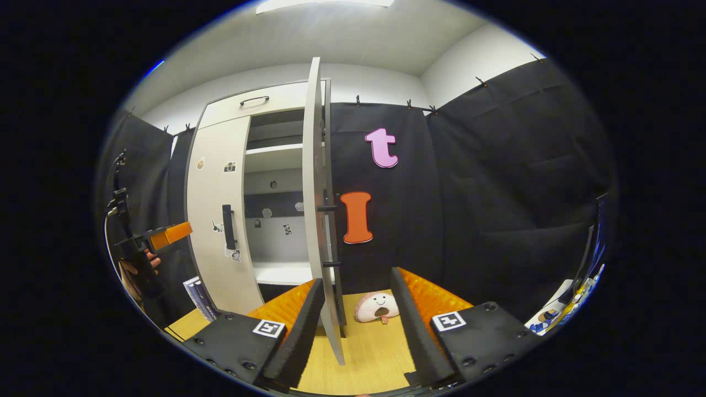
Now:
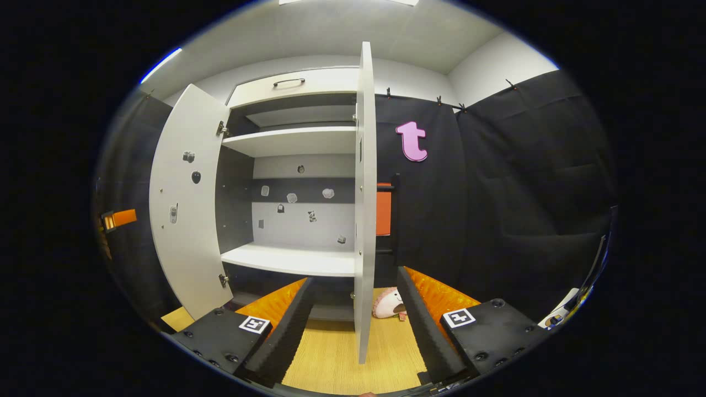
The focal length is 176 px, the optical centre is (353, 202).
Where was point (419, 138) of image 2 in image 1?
[389, 144]
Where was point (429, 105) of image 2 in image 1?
[399, 109]
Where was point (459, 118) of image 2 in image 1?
[429, 120]
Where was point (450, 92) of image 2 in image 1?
[422, 94]
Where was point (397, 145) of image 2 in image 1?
[367, 154]
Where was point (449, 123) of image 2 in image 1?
[420, 127]
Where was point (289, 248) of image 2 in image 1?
[269, 260]
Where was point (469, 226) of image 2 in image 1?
[446, 226]
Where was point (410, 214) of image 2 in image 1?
[384, 219]
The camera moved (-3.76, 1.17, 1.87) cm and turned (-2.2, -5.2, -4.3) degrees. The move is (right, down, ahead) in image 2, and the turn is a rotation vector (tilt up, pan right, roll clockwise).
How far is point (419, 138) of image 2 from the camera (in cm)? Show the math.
In image 1: (389, 144)
Lens distortion: too large to triangulate
Estimated depth ≈ 64.1 cm
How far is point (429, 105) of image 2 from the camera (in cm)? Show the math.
In image 1: (399, 109)
Lens distortion: too large to triangulate
Estimated depth ≈ 65.1 cm
